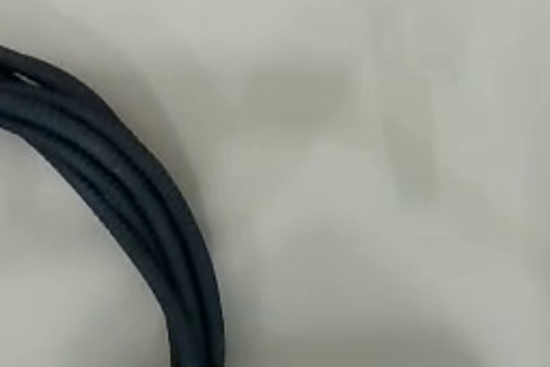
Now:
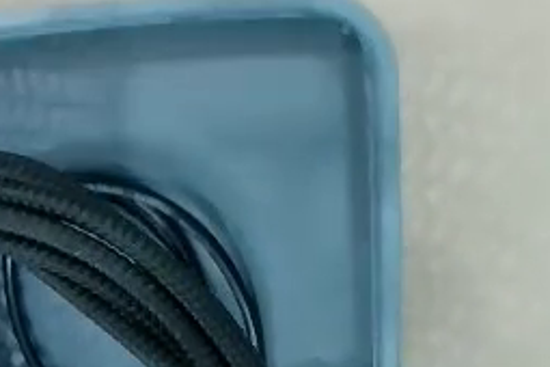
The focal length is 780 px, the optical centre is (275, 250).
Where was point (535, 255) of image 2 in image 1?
out of view
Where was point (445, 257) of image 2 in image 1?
out of view
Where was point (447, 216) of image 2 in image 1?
out of view
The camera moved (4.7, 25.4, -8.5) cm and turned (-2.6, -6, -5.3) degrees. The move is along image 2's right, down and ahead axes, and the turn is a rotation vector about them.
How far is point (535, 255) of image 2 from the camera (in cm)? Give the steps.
Same point in image 1: out of view, so can't triangulate
Estimated depth: about 34.8 cm
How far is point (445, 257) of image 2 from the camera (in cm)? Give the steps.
Same point in image 1: out of view, so can't triangulate
Estimated depth: about 35.4 cm
